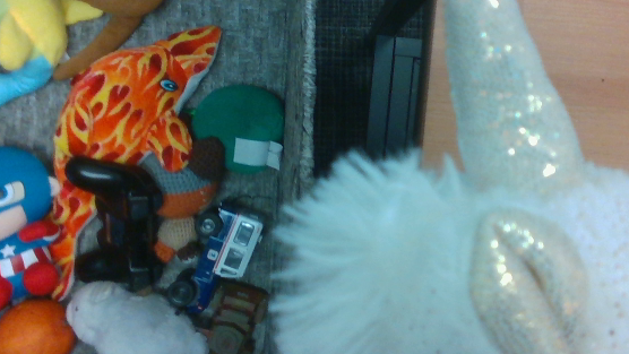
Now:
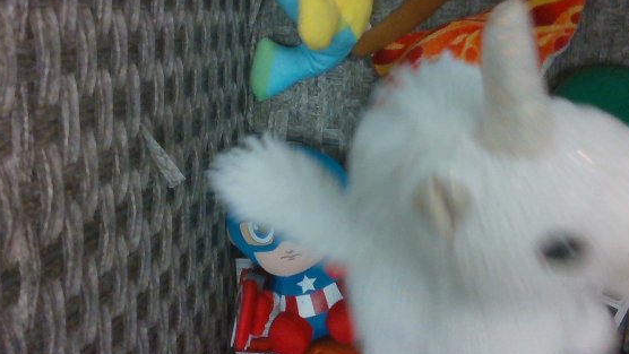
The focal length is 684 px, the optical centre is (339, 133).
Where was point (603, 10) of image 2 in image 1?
[238, 48]
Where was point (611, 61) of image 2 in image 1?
[246, 83]
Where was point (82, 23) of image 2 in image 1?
out of view
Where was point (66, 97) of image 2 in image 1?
out of view
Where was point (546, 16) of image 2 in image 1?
[187, 48]
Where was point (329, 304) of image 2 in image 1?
[26, 266]
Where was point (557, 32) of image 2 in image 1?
[195, 59]
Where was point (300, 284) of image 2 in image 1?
[2, 251]
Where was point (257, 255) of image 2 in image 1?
out of view
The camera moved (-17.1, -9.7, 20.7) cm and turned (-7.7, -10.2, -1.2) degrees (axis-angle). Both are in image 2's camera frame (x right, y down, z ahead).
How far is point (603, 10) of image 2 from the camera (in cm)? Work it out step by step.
Same point in image 1: (238, 48)
Lens distortion: small
With the camera's turn undone = (238, 48) rotated by (7.7, 10.2, 1.2) degrees = (362, -47)
Shift in x = 362 - 603 = -241 px
Pixels from centre = 362 - 339 = 23 px
Depth = (focal length * move right - pixels from centre * move ahead) / shift = (684 * (-17.1) - 23 * 20.7) / (-241) = (-11696.4 - 476.1) / (-241) = -12172.5 / (-241) = 50.5 cm
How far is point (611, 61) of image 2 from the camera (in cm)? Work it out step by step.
Same point in image 1: (246, 83)
Lens distortion: small
With the camera's turn undone = (246, 83) rotated by (7.7, 10.2, 1.2) degrees = (370, -11)
Shift in x = 370 - 611 = -241 px
Pixels from centre = 370 - 339 = 31 px
Depth = (focal length * move right - pixels from centre * move ahead) / shift = (684 * (-17.1) - 31 * 20.7) / (-241) = (-11696.4 - 641.7) / (-241) = -12338.1 / (-241) = 51.2 cm
